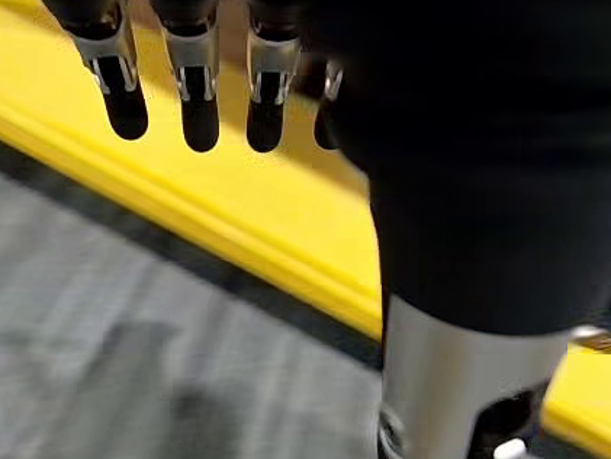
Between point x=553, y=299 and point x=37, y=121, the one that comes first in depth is point x=553, y=299.
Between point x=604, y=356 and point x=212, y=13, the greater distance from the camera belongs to point x=604, y=356.
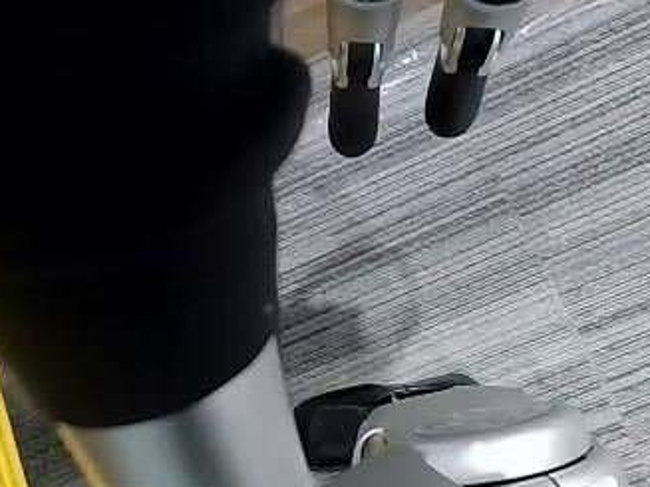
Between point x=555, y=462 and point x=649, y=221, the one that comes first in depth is point x=555, y=462.
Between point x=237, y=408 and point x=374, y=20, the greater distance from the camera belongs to point x=374, y=20.
